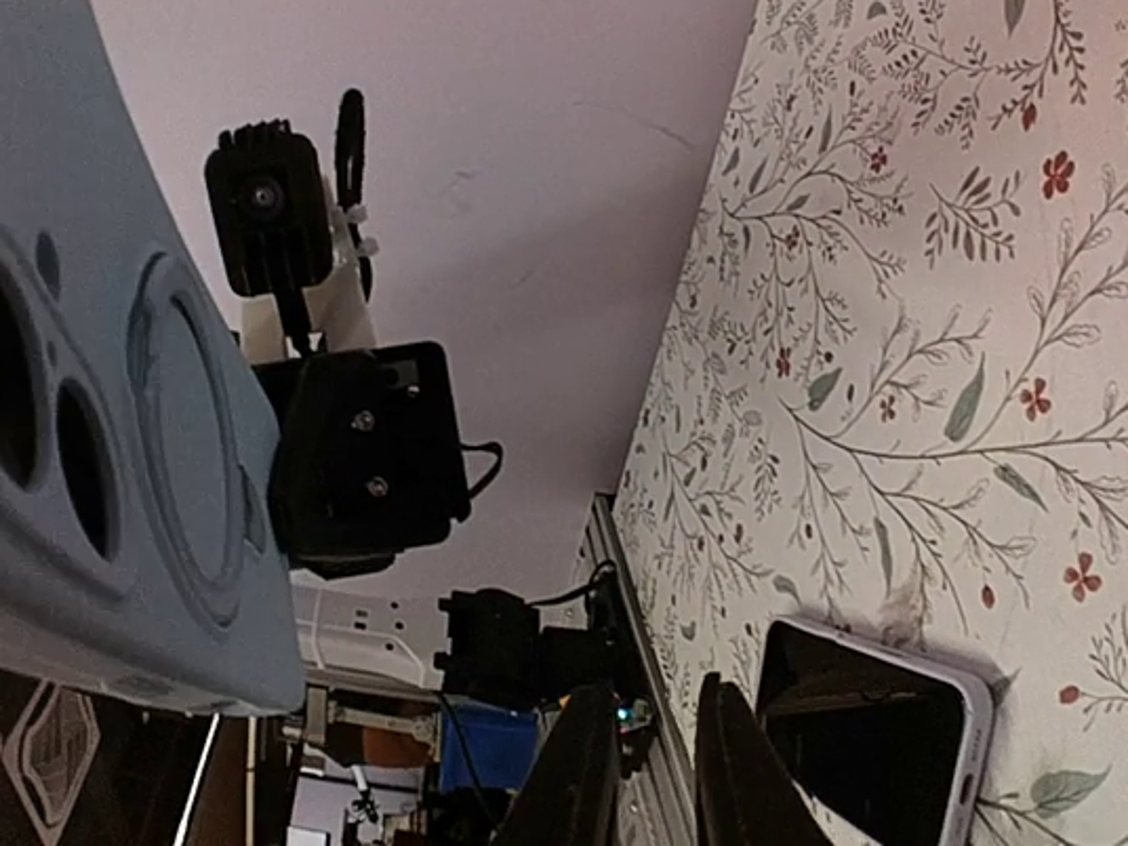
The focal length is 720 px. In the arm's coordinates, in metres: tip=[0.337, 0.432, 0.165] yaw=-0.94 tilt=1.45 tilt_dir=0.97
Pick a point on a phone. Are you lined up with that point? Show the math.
Phone: at (880, 729)
Where the gripper would land if lowered vertically: (653, 714)
Error right in the image ≈ -0.126 m (measured in the arm's xy plane; from this camera angle, the point appears right of the landing spot)
Error up in the image ≈ 0.033 m (measured in the arm's xy plane; from this camera angle, the point appears below the landing spot)
Image right, in the arm's axes = (cos(yaw), sin(yaw)) = (cos(-0.94), sin(-0.94)) = (0.590, -0.808)
Image up, in the arm's axes = (-sin(yaw), cos(yaw)) = (0.808, 0.590)
Move = error right × image right + error up × image up = -0.126 × (0.590, -0.808) + 0.033 × (0.808, 0.590) = (-0.048, 0.121) m
Goal = tip + move = (0.337, 0.432) + (-0.048, 0.121) = (0.289, 0.553) m
Length of the move = √((-0.048)² + 0.121²) = 0.130 m
Lined up (within 0.02 m)? 0.130 ≥ 0.02, so no
